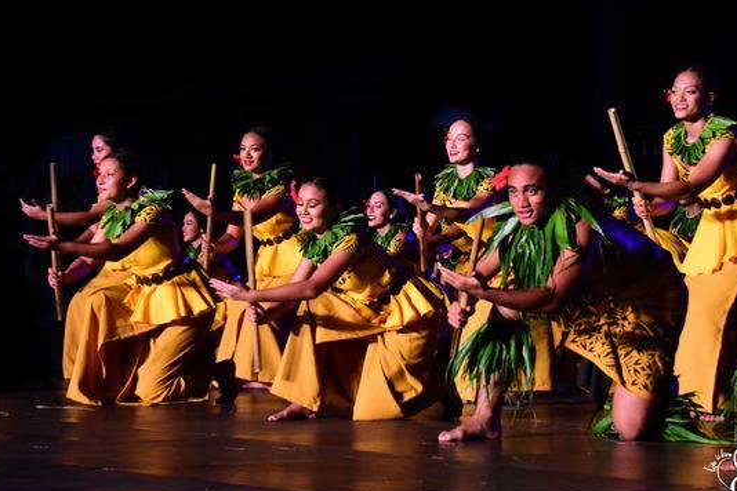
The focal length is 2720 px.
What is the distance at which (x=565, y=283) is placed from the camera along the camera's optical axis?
867 centimetres

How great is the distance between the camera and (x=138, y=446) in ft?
29.4

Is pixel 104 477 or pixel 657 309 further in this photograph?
pixel 657 309

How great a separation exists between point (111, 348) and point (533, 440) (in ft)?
11.2

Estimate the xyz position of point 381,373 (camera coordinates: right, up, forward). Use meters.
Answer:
(0.05, -0.51, 10.80)

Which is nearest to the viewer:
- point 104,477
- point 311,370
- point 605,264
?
point 104,477

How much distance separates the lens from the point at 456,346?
10683mm

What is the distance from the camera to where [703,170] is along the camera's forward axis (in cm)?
1002

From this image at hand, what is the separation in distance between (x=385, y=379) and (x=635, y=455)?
251 centimetres

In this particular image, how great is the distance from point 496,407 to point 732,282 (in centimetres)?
139

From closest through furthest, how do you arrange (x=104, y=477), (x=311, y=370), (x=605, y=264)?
(x=104, y=477) → (x=605, y=264) → (x=311, y=370)

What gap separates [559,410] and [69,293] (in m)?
10.2

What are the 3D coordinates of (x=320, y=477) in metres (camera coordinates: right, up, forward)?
(-0.13, -0.65, 7.56)

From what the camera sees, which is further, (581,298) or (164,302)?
(164,302)

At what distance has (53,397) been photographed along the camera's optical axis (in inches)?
489

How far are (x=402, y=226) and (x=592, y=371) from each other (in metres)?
1.61

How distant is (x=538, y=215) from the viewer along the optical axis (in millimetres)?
8805

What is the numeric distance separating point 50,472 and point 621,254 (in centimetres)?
217

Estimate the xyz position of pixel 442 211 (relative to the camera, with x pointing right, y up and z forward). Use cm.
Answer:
(32, 15, 1166)

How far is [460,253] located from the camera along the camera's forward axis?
41.4ft

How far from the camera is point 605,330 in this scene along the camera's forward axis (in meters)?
9.00

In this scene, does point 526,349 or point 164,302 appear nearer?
point 526,349

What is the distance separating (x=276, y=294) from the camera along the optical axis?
10502 mm
